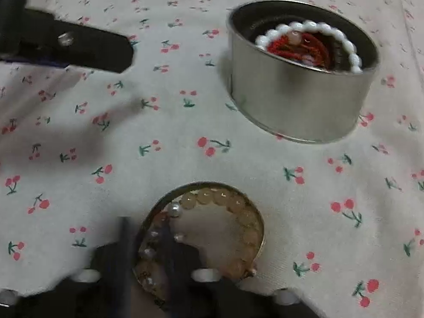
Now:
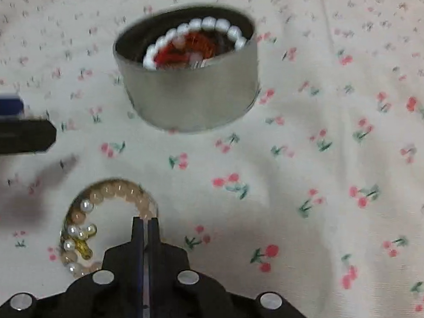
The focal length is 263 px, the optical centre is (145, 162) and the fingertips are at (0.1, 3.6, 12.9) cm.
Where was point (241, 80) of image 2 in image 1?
[357, 98]
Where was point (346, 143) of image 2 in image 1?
out of view
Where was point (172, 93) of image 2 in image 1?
[286, 93]
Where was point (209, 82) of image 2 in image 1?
[328, 91]
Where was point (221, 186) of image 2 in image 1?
[338, 211]
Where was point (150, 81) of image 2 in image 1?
[265, 72]
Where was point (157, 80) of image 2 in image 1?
[275, 73]
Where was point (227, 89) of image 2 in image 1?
[344, 103]
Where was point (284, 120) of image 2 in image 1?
[388, 151]
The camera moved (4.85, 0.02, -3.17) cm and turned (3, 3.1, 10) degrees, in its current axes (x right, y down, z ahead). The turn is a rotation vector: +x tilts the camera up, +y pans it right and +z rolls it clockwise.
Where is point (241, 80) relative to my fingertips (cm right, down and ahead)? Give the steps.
In image 1: (357, 98)
Lens distortion: too large to triangulate
Depth ≈ 13.0 cm
Right of the camera ≈ 5.2 cm
Down from the camera ≈ -4.4 cm
From the fingertips = (right, down, depth) - fingertips = (5.2, -4.4, 13.0) - (0.1, 3.6, 12.9) = (5.1, -8.0, 0.1) cm
Between the fingers? no
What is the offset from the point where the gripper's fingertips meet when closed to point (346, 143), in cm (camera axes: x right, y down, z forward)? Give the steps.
In image 1: out of view, so can't triangulate
Depth ≈ 11.3 cm
Right of the camera ≈ 11.0 cm
Down from the camera ≈ -1.0 cm
From the fingertips = (right, down, depth) - fingertips = (11.0, -1.0, 11.3) - (0.1, 3.6, 12.9) = (10.9, -4.6, -1.6) cm
Between the fingers? no
